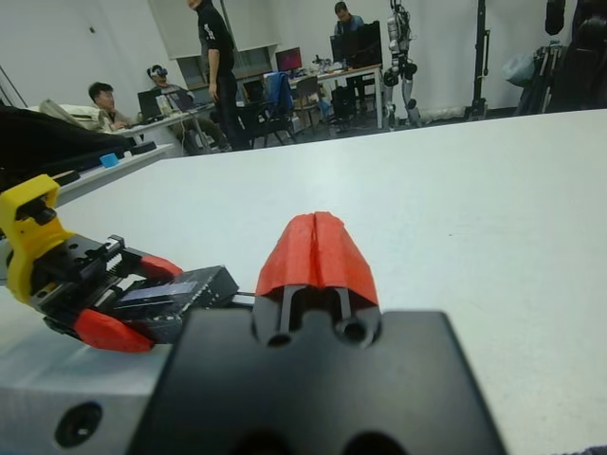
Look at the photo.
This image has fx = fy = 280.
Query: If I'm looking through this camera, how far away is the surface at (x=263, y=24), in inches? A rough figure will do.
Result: approximately 138 in
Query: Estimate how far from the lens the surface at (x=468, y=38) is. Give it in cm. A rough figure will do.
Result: approximately 257 cm
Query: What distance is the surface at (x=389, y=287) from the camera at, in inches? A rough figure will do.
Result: approximately 9 in
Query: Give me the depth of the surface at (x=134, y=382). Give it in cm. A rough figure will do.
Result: approximately 19 cm
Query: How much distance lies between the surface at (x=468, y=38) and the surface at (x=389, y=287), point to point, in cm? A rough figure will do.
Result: approximately 335 cm
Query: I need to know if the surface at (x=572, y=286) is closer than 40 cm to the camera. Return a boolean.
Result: true
